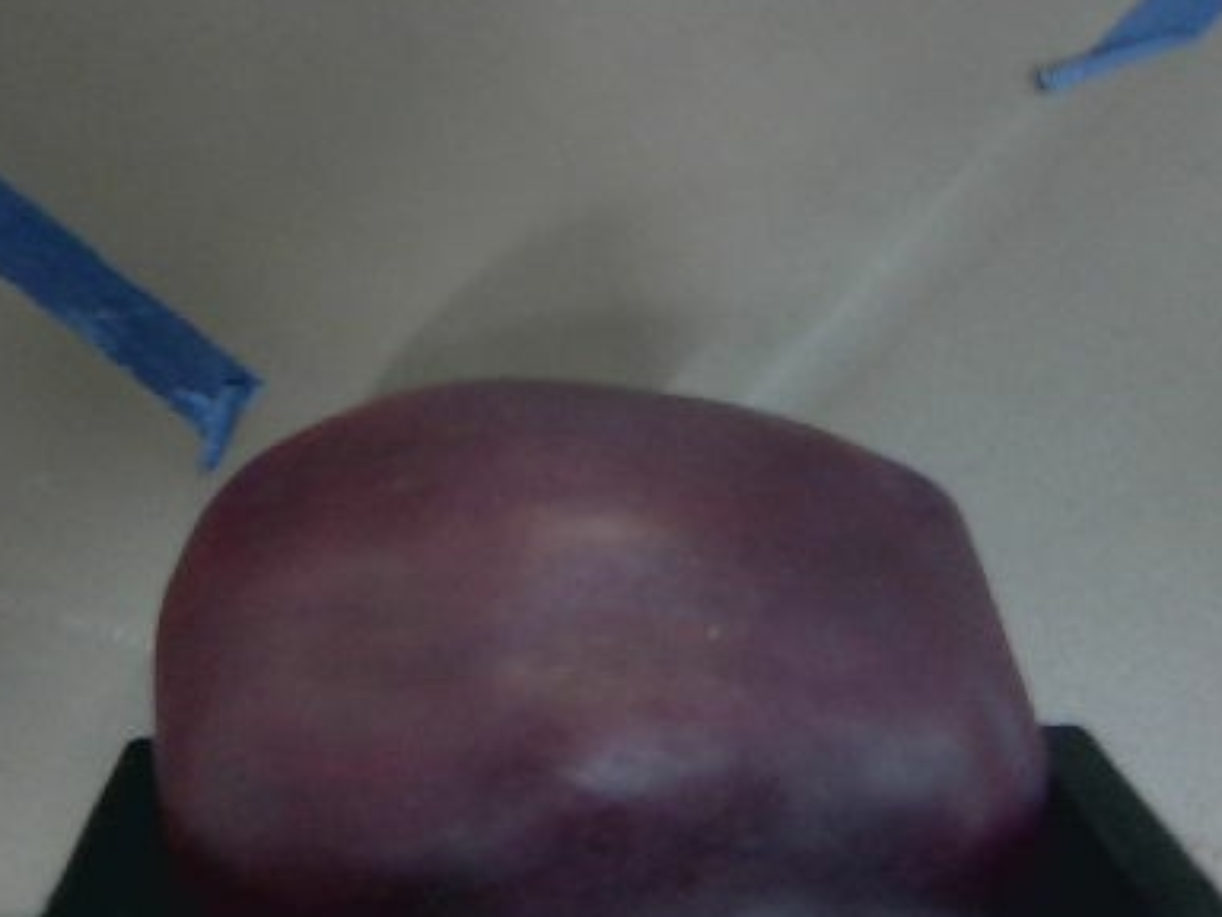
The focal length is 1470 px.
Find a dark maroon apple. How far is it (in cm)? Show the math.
Location: (577, 695)
Endpoints: (157, 694), (1026, 694)
Size in the image = 1026 − 157 = 869 px
Physical size ≈ 8.5 cm
Depth = focal length × physical size ÷ size in the image = 1470 × 8.5 ÷ 869 = 14.4 cm
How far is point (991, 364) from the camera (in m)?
0.20
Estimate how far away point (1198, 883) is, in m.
0.12
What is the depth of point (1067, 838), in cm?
12.4
